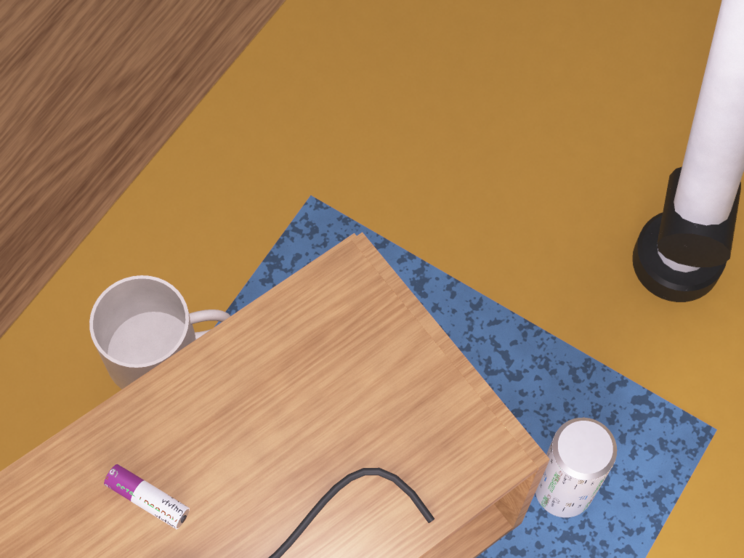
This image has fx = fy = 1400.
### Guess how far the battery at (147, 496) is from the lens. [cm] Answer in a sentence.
I'd estimate 103.6 cm.

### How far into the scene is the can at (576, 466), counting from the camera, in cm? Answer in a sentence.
It's 113.9 cm away.

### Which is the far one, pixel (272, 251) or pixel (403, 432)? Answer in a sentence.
Pixel (272, 251) is further.

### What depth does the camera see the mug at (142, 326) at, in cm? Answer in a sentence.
It's about 132.4 cm away.

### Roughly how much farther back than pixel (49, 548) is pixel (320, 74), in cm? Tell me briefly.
Estimated 40.2 cm.

